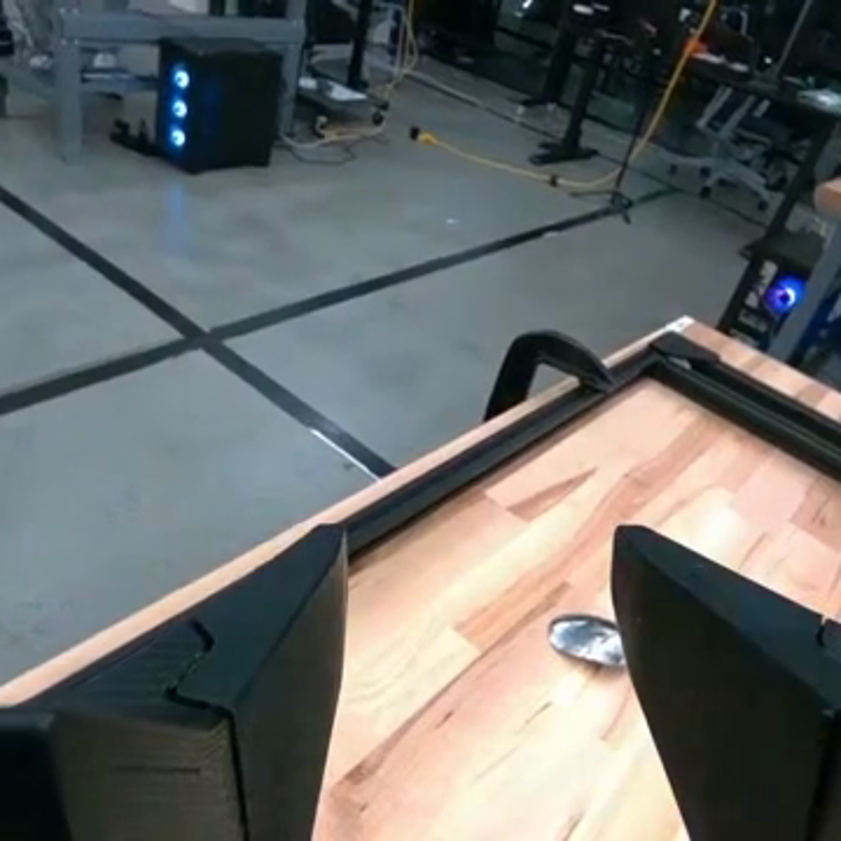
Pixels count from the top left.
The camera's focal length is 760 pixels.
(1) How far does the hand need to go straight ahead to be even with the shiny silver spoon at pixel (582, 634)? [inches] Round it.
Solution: 11 inches
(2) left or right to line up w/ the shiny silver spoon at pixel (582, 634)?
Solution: right
